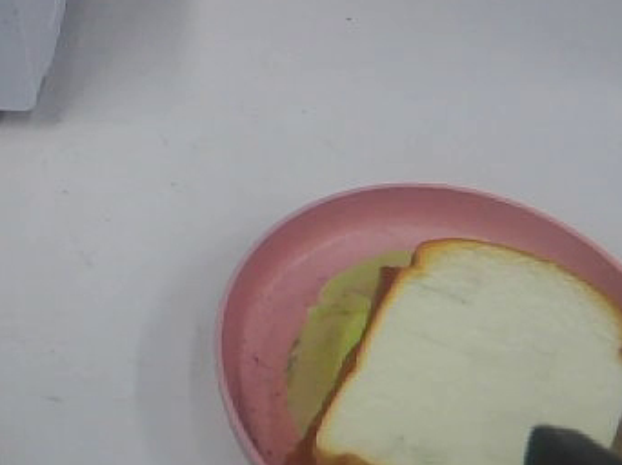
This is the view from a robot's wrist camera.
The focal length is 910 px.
> how far is the spot at pixel (110, 217) from the spot at pixel (344, 187) in real life
Give it in centimetres.
Measured in 3D, the distance from the spot at pixel (344, 187) to the spot at pixel (110, 217) is 13.0 centimeters.
> how far is the spot at pixel (601, 157) from the spot at pixel (553, 180) in real life
Give it in centimetres.
Measured in 3D, the distance from the spot at pixel (553, 180) to the spot at pixel (601, 157) is 3.9 centimeters.
> how far is the spot at pixel (381, 251) from the spot at pixel (24, 146) in real life
Give it in centimetres.
Measured in 3D, the distance from the spot at pixel (24, 146) to the spot at pixel (381, 251) is 21.1 centimeters.
> Are the camera and the spot at pixel (381, 251) separated by more than 90 centimeters? Return a boolean.
False
> Can you tell how far the spot at pixel (110, 217) is from the camera, in centimetres?
From the lens, the spot at pixel (110, 217) is about 47.8 centimeters away.
> Find the depth of the spot at pixel (317, 37). Give it in centimetres.
The camera sees the spot at pixel (317, 37) at a depth of 60.5 centimeters.
> What distance is the spot at pixel (344, 187) from the camera at, in centimetres?
The picture puts the spot at pixel (344, 187) at a depth of 50.9 centimeters.
